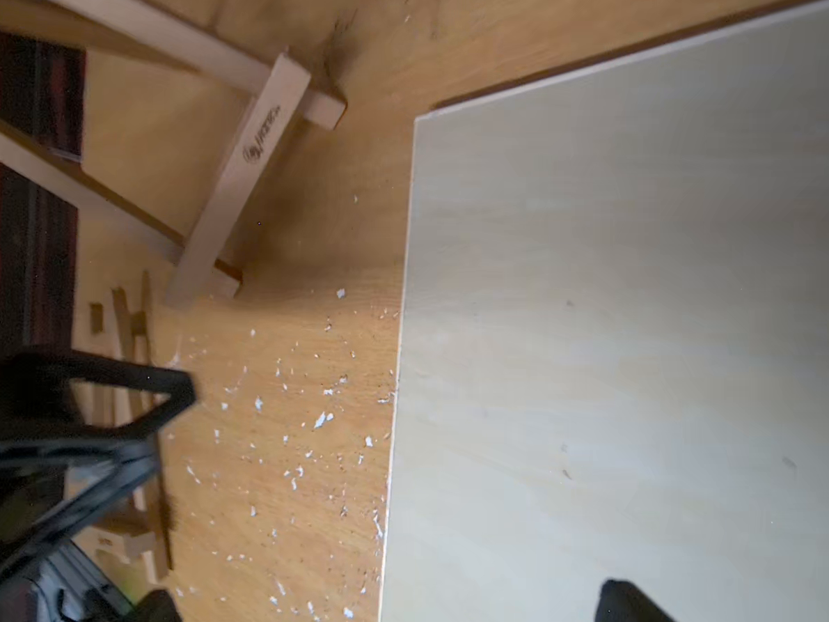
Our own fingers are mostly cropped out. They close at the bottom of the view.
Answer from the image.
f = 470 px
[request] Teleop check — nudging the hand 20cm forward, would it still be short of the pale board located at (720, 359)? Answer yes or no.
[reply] No.
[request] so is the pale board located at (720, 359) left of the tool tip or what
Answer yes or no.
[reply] No.
